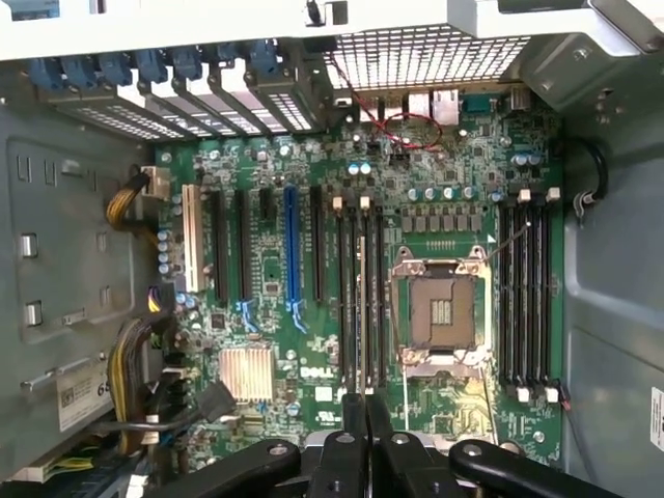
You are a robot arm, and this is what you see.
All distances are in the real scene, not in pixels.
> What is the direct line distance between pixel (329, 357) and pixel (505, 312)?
142mm
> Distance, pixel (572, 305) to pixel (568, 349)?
34mm
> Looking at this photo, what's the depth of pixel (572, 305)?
297mm
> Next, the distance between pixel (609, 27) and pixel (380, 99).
153mm
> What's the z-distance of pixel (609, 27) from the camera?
170mm
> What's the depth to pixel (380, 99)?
299mm
